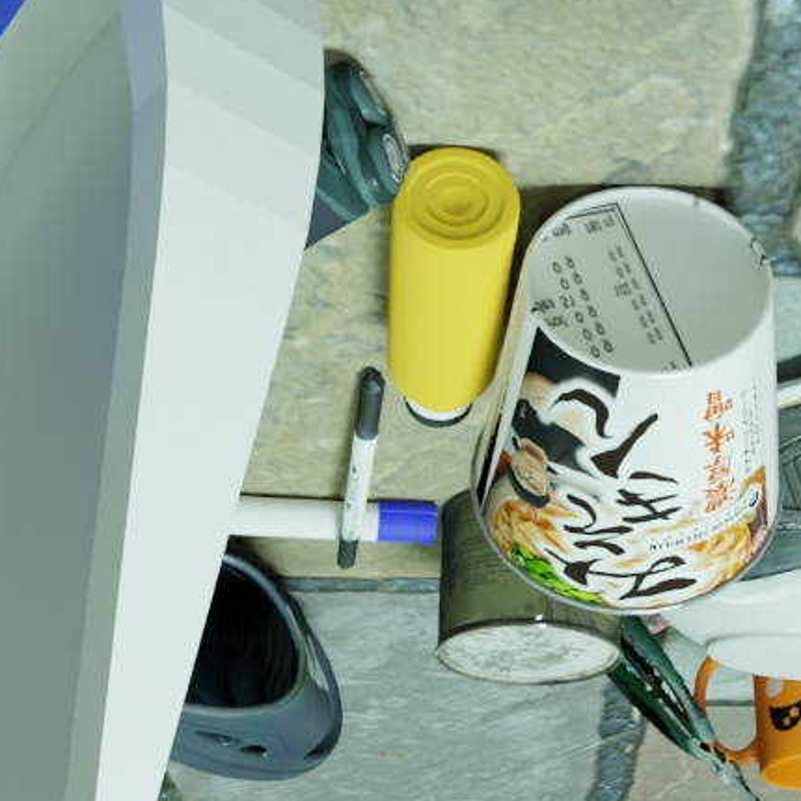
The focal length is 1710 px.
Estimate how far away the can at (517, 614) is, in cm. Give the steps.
Opposite edges: (439, 510), (616, 662)
Physical size parallel to the image plane: about 11.4 cm
Size in the image = sqrt((616 - 439)^2 + (662 - 510)^2) = 233 px
Distance from the camera = focal length * physical size / size in the image = 1710 * 11.4 / 233 = 83.7 cm
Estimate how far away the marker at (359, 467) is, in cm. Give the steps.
Opposite edges: (374, 367), (344, 569)
Physical size parallel to the image plane: about 9.2 cm
Size in the image = sqrt((374 - 344)^2 + (569 - 367)^2) = 204 px
Distance from the camera = focal length * physical size / size in the image = 1710 * 9.2 / 204 = 77.1 cm
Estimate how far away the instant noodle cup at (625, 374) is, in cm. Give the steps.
Opposite edges: (625, 185), (625, 614)
Physical size parallel to the image plane: about 15.7 cm
Size in the image = 614 - 185 = 429 px
Distance from the camera = focal length * physical size / size in the image = 1710 * 15.7 / 429 = 62.6 cm
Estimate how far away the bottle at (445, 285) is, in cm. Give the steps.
Opposite edges: (461, 146), (438, 426)
Physical size parallel to the image plane: about 10.4 cm
Size in the image = sqrt((461 - 438)^2 + (426 - 146)^2) = 281 px
Distance from the camera = focal length * physical size / size in the image = 1710 * 10.4 / 281 = 63.3 cm
